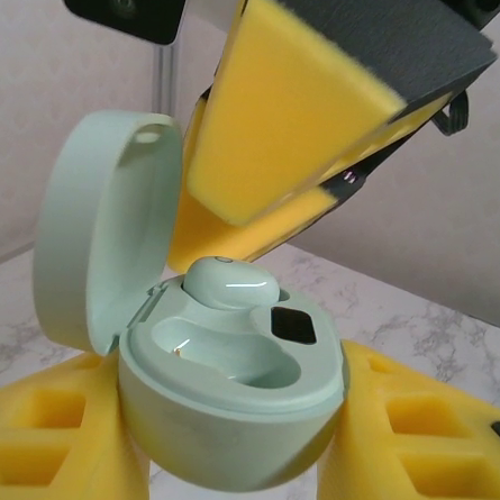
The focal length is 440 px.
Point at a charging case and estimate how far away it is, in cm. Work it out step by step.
Pixel: (233, 394)
Edges: (57, 162), (302, 471)
Size in pixels = √((302 - 57)² + (471 - 162)²) = 394 px
Actual size ≈ 5.7 cm
Distance from the camera = focal length × actual size / size in pixels = 440 × 5.7 / 394 = 6.4 cm
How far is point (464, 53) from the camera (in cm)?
8.7
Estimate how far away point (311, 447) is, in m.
0.064
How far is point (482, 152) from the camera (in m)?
0.639
